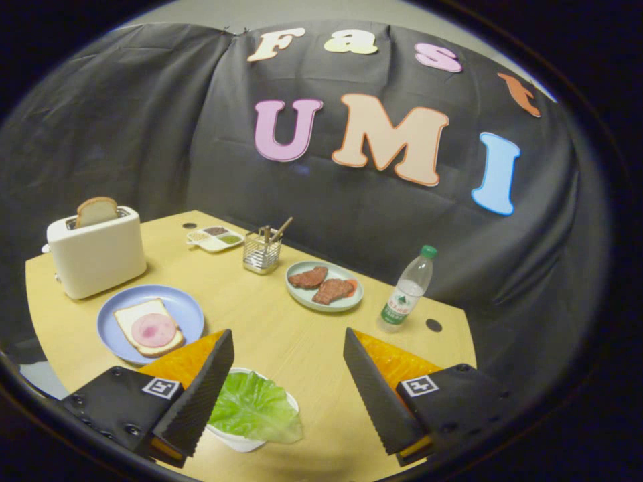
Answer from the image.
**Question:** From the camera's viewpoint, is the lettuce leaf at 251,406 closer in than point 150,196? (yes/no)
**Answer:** Yes

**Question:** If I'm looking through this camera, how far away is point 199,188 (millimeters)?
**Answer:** It's 946 mm away.

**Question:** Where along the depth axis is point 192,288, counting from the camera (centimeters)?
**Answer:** It's 44.8 cm away.

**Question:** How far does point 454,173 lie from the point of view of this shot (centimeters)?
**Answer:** It's roughly 57.8 cm from the lens.

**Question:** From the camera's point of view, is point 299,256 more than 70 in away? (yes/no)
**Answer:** No

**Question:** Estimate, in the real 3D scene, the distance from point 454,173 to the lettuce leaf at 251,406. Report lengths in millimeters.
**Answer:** About 823 mm apart.

